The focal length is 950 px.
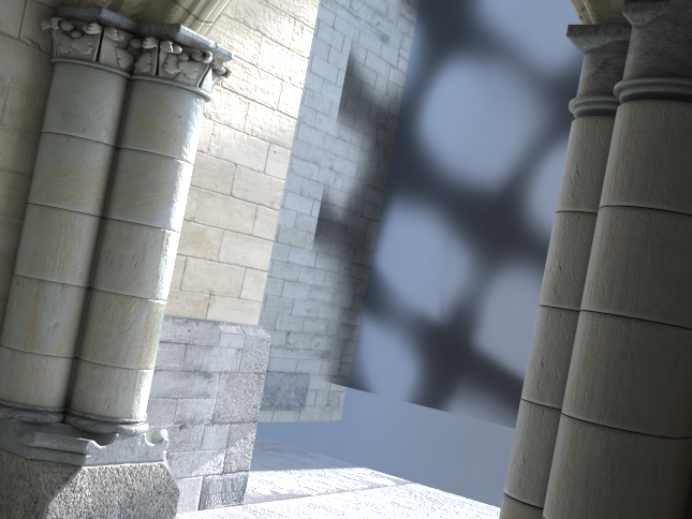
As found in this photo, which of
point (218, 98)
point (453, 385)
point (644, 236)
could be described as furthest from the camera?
point (453, 385)

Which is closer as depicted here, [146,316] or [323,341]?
[146,316]

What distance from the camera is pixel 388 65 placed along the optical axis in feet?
15.3

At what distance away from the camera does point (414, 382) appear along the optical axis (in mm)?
4354

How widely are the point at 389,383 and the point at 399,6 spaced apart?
5.21 m

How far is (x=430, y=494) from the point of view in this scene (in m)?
5.22

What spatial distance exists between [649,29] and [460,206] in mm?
2329

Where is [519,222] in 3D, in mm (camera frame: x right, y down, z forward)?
(767, -163, 4177)

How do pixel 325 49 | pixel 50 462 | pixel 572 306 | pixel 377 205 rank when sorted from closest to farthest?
1. pixel 572 306
2. pixel 50 462
3. pixel 377 205
4. pixel 325 49

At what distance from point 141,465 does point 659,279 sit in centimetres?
188

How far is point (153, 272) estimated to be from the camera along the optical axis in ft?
10.1

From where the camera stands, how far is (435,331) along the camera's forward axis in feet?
14.2

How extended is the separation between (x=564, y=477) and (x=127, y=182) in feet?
5.65

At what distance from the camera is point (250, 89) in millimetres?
3935

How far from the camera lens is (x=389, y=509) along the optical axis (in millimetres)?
4646

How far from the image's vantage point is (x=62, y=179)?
3.01 m

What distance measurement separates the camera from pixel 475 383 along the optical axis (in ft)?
13.7

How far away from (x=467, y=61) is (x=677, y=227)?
2.62 m

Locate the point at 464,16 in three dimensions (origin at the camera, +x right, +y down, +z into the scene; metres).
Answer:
(0.55, -1.14, 4.48)

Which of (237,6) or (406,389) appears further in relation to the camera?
(406,389)

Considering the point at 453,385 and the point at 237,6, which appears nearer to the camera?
the point at 237,6

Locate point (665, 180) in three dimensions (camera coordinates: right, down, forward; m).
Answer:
(0.66, -0.16, 1.96)

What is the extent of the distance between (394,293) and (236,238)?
88 centimetres
